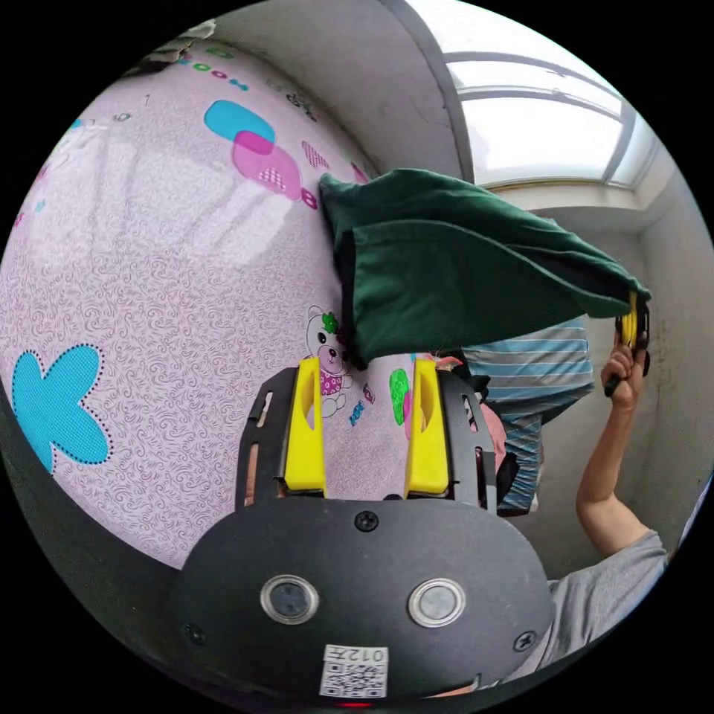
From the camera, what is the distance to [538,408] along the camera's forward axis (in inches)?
45.80

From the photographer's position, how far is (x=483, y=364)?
48.98 inches

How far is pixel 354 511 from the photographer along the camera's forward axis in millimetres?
49

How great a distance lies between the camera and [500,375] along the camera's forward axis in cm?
119.9

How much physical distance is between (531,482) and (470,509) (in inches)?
82.72

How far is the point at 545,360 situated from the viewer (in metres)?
1.05

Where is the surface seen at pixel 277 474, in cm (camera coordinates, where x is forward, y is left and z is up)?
(6.3, 2.8, -3.8)

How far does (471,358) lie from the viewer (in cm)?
127.5

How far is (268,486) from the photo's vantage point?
6.0 centimetres

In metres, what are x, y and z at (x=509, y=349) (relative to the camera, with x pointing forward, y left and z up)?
(1.151, -0.962, 0.097)

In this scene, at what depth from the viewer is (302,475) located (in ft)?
0.21

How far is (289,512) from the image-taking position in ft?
0.16

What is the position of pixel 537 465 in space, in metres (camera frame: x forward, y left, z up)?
(1.215, -1.441, -0.819)
